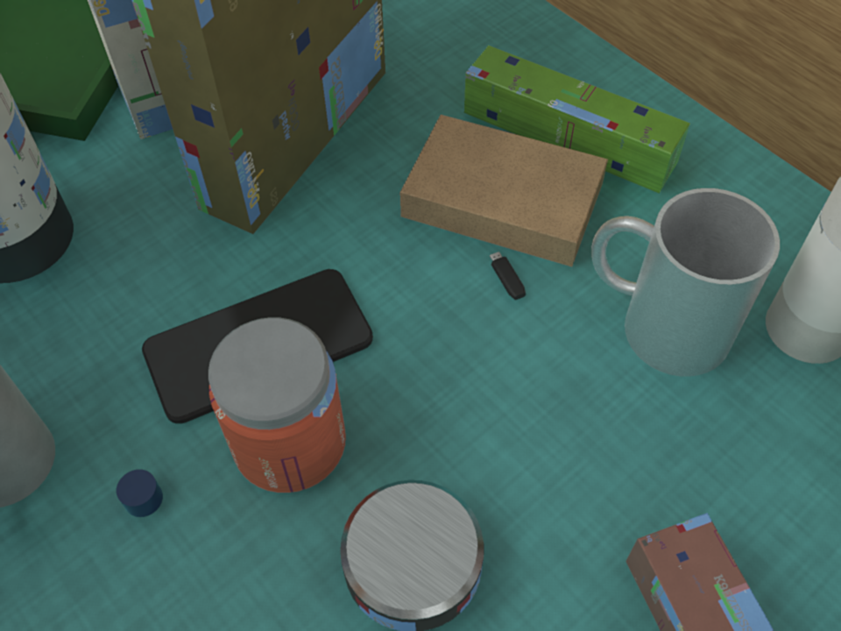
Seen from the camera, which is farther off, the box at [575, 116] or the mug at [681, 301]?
box

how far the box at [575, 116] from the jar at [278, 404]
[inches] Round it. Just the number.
14

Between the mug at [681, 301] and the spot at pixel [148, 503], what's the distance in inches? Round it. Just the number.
14

